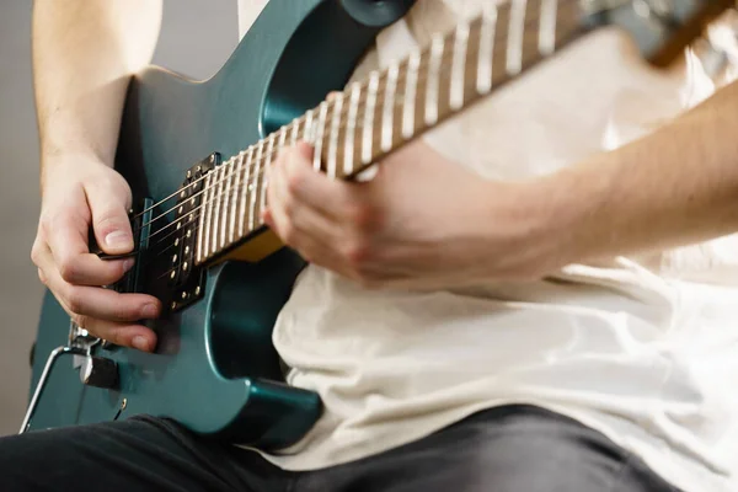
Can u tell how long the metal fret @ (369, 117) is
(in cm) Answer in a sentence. The object referred to as the metal fret @ (369, 117) is roughly 4.9 cm long.
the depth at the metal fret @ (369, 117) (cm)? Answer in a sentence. In camera coordinates, the metal fret @ (369, 117) has a depth of 55.2 cm.
